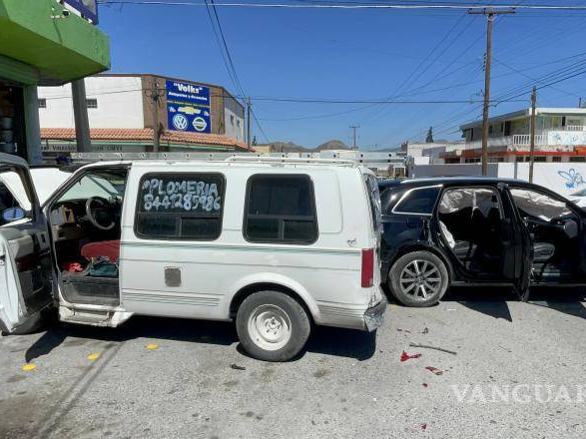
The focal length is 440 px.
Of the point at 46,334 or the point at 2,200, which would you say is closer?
the point at 46,334

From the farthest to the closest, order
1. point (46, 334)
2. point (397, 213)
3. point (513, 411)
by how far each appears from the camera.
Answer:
point (397, 213) → point (46, 334) → point (513, 411)

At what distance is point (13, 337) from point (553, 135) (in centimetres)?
3781

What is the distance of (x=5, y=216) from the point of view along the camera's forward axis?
4.38 meters

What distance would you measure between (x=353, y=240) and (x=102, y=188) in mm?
4164

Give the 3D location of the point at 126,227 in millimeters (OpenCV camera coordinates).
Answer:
(-1527, 78, 4164)

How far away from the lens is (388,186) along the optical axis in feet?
19.7

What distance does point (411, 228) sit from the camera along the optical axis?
18.1ft

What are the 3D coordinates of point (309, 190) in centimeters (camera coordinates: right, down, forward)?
(15, -25, 380)

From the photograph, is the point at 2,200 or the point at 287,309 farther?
the point at 2,200

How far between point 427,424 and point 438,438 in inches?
6.7

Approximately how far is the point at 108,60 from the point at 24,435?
7797mm

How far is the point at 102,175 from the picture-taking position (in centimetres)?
563

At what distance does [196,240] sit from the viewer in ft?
13.2

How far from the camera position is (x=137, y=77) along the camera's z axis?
27.2 m

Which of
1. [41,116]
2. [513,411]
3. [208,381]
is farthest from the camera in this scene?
[41,116]

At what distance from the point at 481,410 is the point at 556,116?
42.0 m

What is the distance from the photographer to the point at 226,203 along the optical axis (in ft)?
13.0

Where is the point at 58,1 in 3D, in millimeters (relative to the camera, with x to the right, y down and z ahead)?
(-3887, -3630, 7602)

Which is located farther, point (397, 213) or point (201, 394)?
point (397, 213)

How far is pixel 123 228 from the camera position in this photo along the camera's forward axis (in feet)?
13.7

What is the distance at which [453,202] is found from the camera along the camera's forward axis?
6895 mm

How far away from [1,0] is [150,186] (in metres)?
3.84
